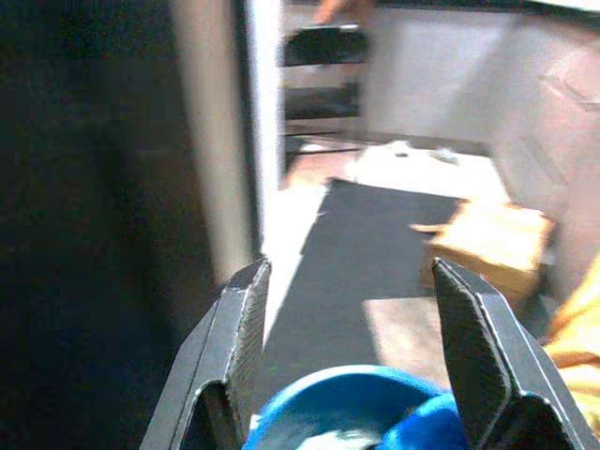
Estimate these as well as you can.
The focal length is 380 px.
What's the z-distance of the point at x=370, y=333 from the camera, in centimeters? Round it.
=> Around 113 centimeters.
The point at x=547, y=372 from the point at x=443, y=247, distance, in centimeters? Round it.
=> Around 116 centimeters.
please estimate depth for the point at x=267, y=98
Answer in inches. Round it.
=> Around 45 inches.
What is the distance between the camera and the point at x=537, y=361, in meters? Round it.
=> Around 0.07 meters.
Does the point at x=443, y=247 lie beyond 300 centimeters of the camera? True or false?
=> False.
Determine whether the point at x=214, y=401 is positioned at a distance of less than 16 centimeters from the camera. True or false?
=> True.
